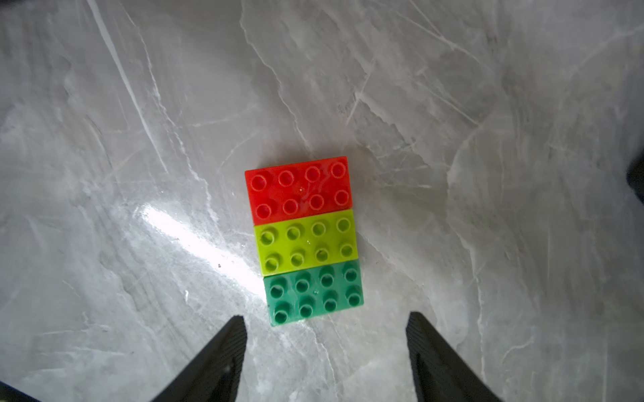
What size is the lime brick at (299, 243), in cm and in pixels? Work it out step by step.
Physical size ≈ 6.3 cm
Endpoints: (258, 251), (355, 234)
Apparent size = sqrt((355 - 258)^2 + (251 - 234)^2) = 98 px
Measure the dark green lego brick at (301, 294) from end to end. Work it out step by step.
Physical size ≈ 6.3 cm
Endpoints: (267, 302), (361, 283)
Apparent size = sqrt((361 - 267)^2 + (302 - 283)^2) = 96 px
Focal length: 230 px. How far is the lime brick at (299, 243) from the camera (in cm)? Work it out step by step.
Distance = focal length * physical size / apparent size = 230 * 6.3 / 98 = 14.8 cm
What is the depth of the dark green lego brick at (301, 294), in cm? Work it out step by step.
Distance = focal length * physical size / apparent size = 230 * 6.3 / 96 = 15.1 cm
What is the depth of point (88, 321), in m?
0.174
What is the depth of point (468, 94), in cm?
18.4
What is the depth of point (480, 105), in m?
0.186
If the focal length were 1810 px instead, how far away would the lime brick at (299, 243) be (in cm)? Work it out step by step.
Distance = focal length * physical size / apparent size = 1810 * 6.3 / 98 = 116.4 cm
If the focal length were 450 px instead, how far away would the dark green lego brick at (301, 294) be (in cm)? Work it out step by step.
Distance = focal length * physical size / apparent size = 450 * 6.3 / 96 = 29.5 cm
